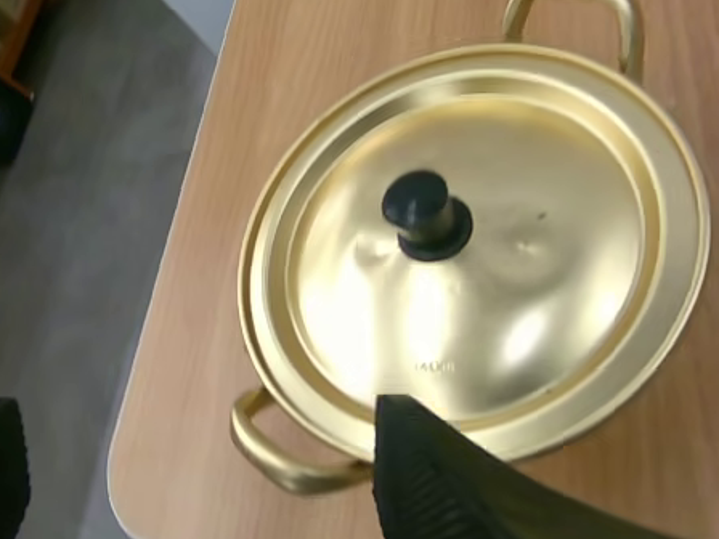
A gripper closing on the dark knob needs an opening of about 2 centimeters.
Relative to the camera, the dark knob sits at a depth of 21 centimeters.
